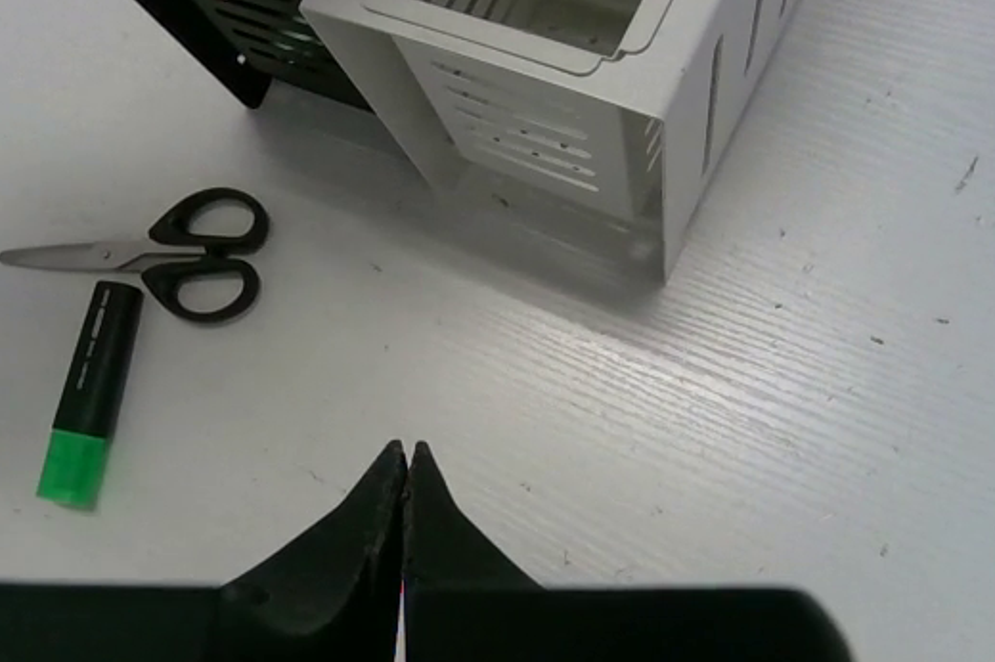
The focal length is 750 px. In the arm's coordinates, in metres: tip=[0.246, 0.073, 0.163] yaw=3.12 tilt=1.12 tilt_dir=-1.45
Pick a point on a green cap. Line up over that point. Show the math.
Green cap: at (75, 467)
Spot straight below the gripper: (530, 496)
Error right in the picture ≈ -0.205 m
Error up in the picture ≈ 0.012 m
Picture right, in the arm's axes = (cos(yaw), sin(yaw)) = (cos(3.12), sin(3.12)) = (-1.000, 0.022)
Picture up, in the arm's axes = (-sin(yaw), cos(yaw)) = (-0.022, -1.000)
Move = error right * picture right + error up * picture up = -0.205 * (-1.000, 0.022) + 0.012 * (-0.022, -1.000) = (0.205, -0.017) m
Target = tip + move = (0.246, 0.073) + (0.205, -0.017) = (0.451, 0.056) m
Distance to move = sqrt(0.205^2 + (-0.017)^2) = 0.206 m
Already lined up (within 0.02 m)? 0.206 >= 0.02, so no
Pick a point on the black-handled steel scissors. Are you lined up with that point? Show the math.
Black-handled steel scissors: at (176, 257)
Spot straight below the gripper: (530, 496)
Error right in the picture ≈ -0.166 m
Error up in the picture ≈ 0.111 m
Picture right, in the arm's axes = (cos(yaw), sin(yaw)) = (cos(3.12), sin(3.12)) = (-1.000, 0.022)
Picture up, in the arm's axes = (-sin(yaw), cos(yaw)) = (-0.022, -1.000)
Move = error right * picture right + error up * picture up = -0.166 * (-1.000, 0.022) + 0.111 * (-0.022, -1.000) = (0.164, -0.115) m
Target = tip + move = (0.246, 0.073) + (0.164, -0.115) = (0.410, -0.042) m
Distance to move = sqrt(0.164^2 + (-0.115)^2) = 0.200 m
Lined up (within 0.02 m)? 0.200 >= 0.02, so no
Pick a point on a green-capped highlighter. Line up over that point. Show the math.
Green-capped highlighter: at (83, 429)
Spot straight below the gripper: (530, 496)
Error right in the picture ≈ -0.203 m
Error up in the picture ≈ 0.029 m
Picture right, in the arm's axes = (cos(yaw), sin(yaw)) = (cos(3.12), sin(3.12)) = (-1.000, 0.022)
Picture up, in the arm's axes = (-sin(yaw), cos(yaw)) = (-0.022, -1.000)
Move = error right * picture right + error up * picture up = -0.203 * (-1.000, 0.022) + 0.029 * (-0.022, -1.000) = (0.202, -0.033) m
Target = tip + move = (0.246, 0.073) + (0.202, -0.033) = (0.448, 0.040) m
Distance to move = sqrt(0.202^2 + (-0.033)^2) = 0.205 m
Already lined up (within 0.02 m)? 0.205 >= 0.02, so no
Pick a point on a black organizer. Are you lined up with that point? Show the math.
Black organizer: at (219, 14)
Spot straight below the gripper: (530, 496)
Error right in the picture ≈ -0.108 m
Error up in the picture ≈ 0.181 m
Picture right, in the arm's axes = (cos(yaw), sin(yaw)) = (cos(3.12), sin(3.12)) = (-1.000, 0.022)
Picture up, in the arm's axes = (-sin(yaw), cos(yaw)) = (-0.022, -1.000)
Move = error right * picture right + error up * picture up = -0.108 * (-1.000, 0.022) + 0.181 * (-0.022, -1.000) = (0.104, -0.183) m
Target = tip + move = (0.246, 0.073) + (0.104, -0.183) = (0.350, -0.110) m
Distance to move = sqrt(0.104^2 + (-0.183)^2) = 0.210 m
Lined up (within 0.02 m)? 0.210 >= 0.02, so no
